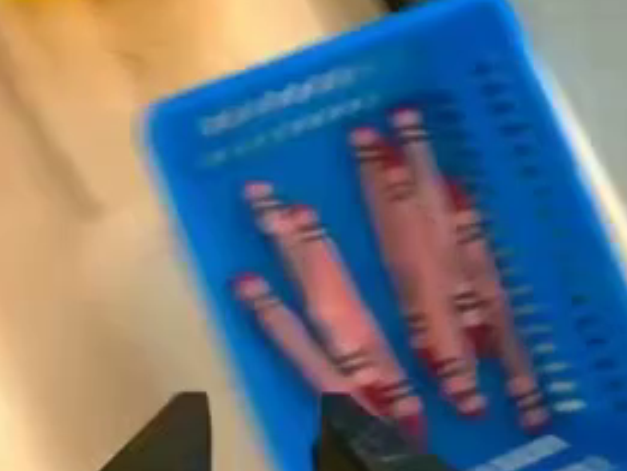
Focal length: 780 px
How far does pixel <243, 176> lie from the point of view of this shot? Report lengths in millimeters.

About 271 millimeters from the camera.

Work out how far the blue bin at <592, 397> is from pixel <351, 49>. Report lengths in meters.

0.13 meters

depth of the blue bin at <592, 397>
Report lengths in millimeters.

That's 256 millimeters.

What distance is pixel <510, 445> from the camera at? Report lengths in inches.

11 inches or so.

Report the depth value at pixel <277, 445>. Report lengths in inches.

Roughly 8 inches from the viewpoint.

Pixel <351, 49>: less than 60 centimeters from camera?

yes

